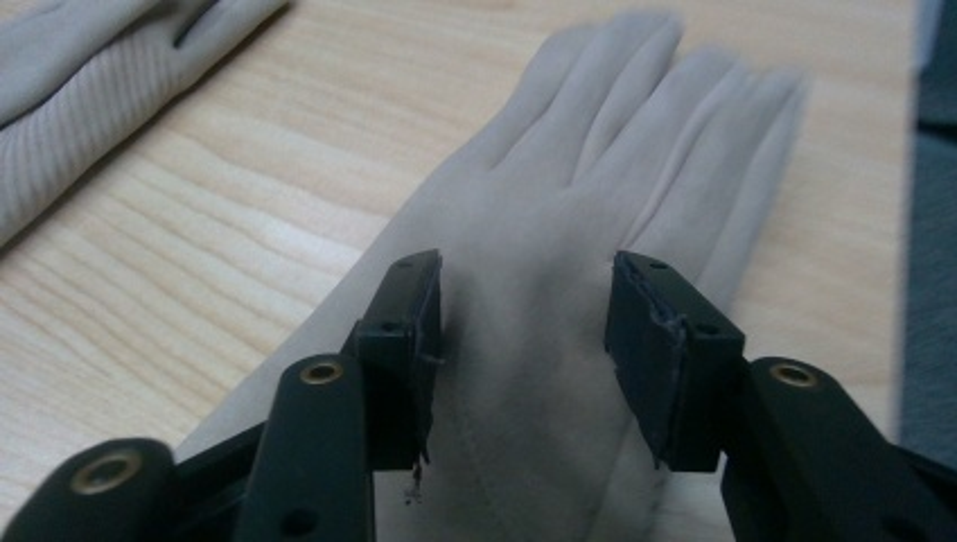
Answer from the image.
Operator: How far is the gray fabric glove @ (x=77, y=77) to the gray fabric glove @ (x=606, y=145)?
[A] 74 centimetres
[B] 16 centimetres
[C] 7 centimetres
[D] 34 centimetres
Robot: [B]
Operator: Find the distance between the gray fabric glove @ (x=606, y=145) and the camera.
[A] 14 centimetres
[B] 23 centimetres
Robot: [A]
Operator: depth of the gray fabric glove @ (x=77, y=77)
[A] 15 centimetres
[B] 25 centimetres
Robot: [A]
